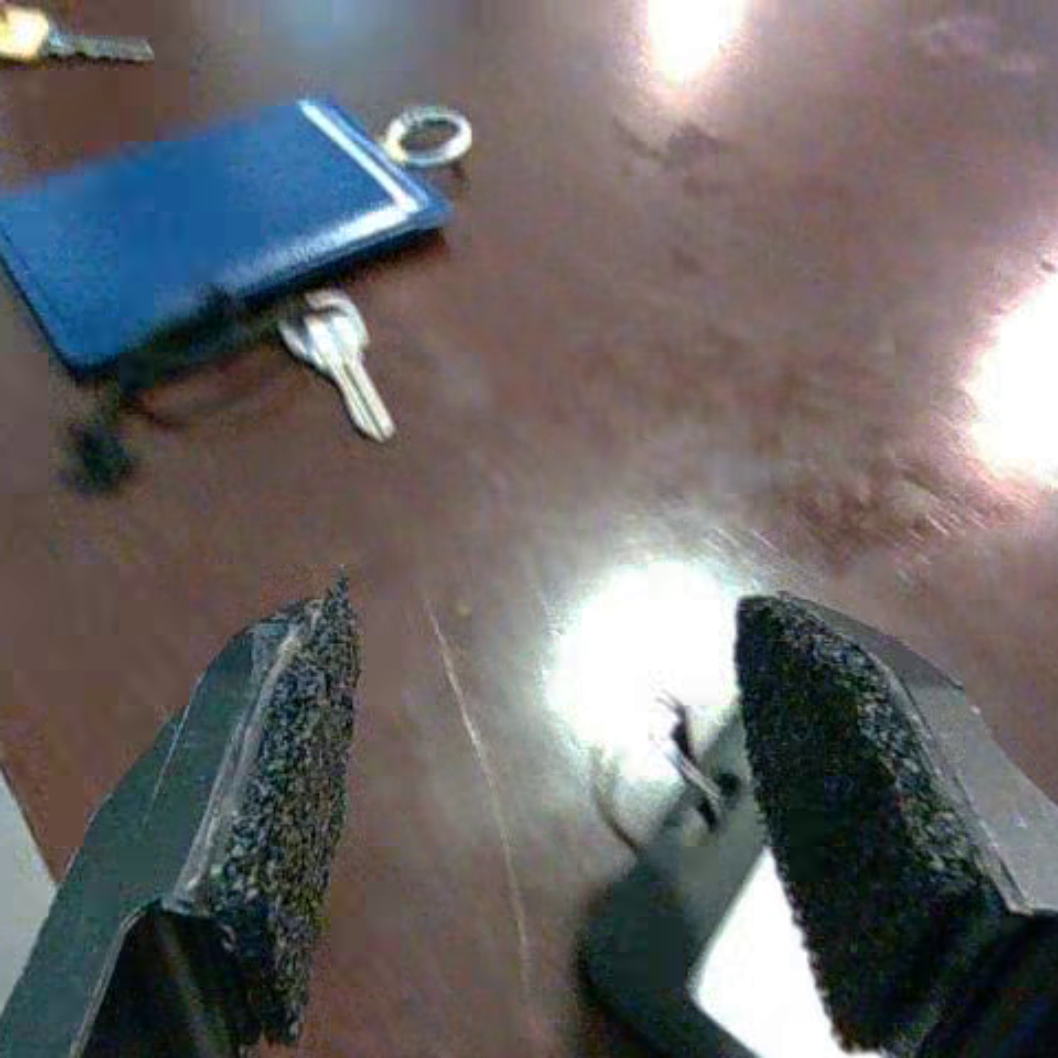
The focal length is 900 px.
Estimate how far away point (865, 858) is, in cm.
7.9
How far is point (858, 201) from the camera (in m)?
0.258
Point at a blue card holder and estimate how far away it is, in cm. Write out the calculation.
Location: (254, 208)
Edges: (24, 295), (378, 147)
Size in the image = √((378 − 24)² + (295 − 147)²) = 384 px
Actual size ≈ 10.2 cm
Depth = focal length × actual size ÷ size in the image = 900 × 10.2 ÷ 384 = 23.9 cm
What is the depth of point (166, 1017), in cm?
6.6
